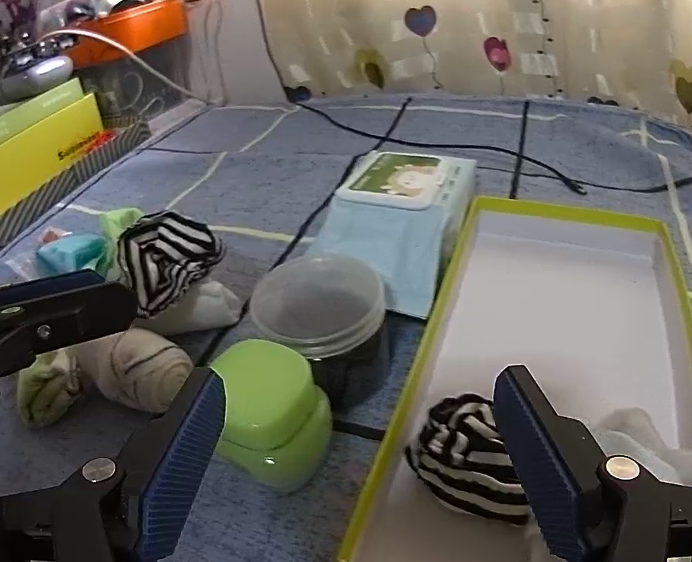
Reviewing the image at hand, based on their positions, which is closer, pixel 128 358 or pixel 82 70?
pixel 128 358

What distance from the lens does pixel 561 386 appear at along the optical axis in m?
0.241

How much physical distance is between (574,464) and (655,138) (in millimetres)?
545

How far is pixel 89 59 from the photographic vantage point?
0.635 metres

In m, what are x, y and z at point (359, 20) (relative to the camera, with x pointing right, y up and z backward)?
(0.018, 0.376, -0.605)

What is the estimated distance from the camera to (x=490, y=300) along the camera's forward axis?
30.4 centimetres

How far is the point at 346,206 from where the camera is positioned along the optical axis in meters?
0.295

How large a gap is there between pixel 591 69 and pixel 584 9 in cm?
8.6

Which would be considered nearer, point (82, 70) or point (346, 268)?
point (346, 268)

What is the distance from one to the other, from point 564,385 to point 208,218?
13.58 inches

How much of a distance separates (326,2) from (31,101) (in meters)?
0.459

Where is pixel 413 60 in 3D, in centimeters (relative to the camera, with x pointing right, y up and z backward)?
(9.8, 31.7, -62.1)

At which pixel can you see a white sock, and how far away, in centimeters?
(647,442), 16.0 centimeters

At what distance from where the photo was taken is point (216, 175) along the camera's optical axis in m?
0.512

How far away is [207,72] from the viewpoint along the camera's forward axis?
0.828 meters

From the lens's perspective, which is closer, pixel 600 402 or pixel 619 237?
pixel 600 402

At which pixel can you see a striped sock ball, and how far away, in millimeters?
(465, 457), 193 millimeters

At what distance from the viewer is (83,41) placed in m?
0.606

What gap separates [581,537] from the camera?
0.207 ft
